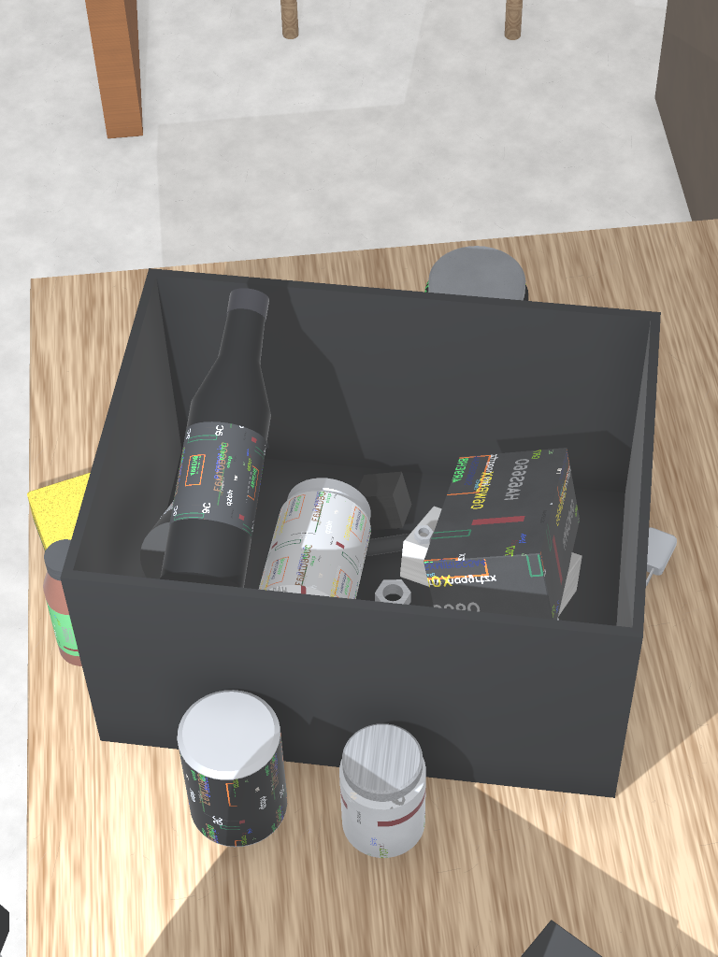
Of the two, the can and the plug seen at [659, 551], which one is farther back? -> The plug
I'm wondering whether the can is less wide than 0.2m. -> Yes
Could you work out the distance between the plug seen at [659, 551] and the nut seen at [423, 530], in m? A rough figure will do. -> About 0.2m
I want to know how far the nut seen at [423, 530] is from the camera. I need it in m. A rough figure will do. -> About 1.5m
